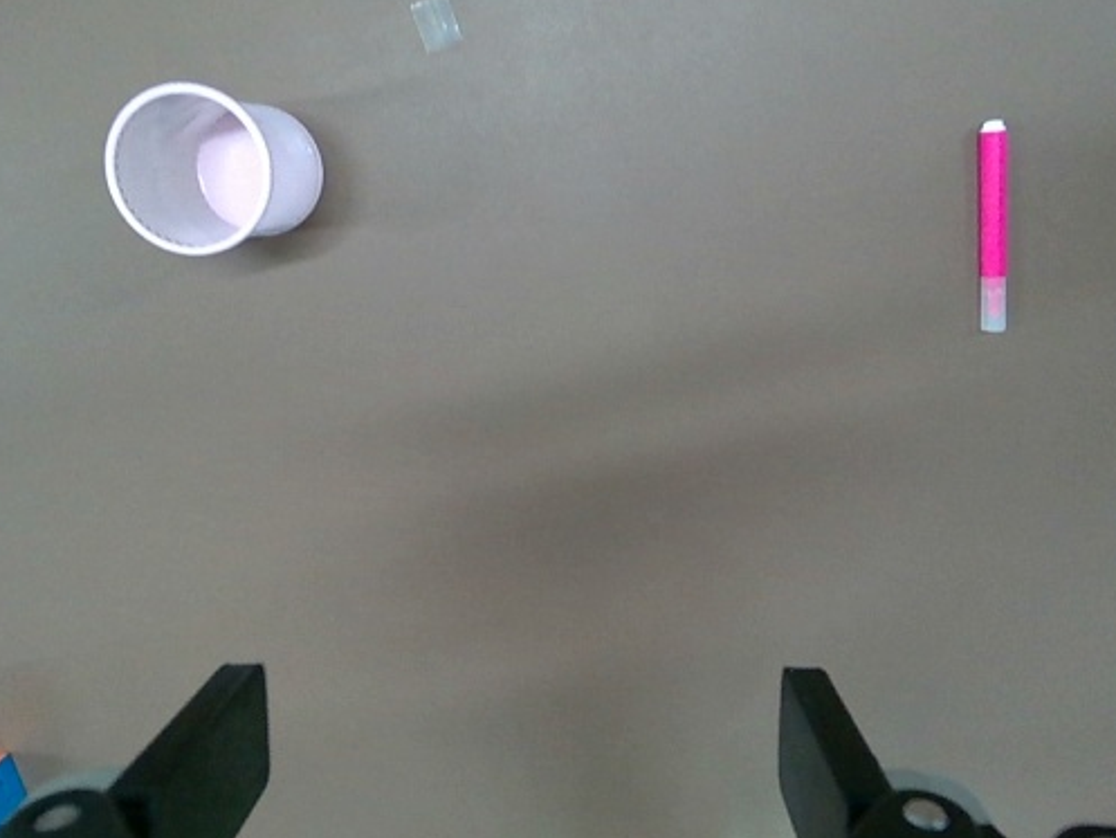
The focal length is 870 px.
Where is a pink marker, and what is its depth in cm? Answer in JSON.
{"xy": [991, 135], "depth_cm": 52.8}
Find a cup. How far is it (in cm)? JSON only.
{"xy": [212, 169], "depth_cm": 54.9}
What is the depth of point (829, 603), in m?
0.61
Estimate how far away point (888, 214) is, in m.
0.55
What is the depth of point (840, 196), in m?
0.55
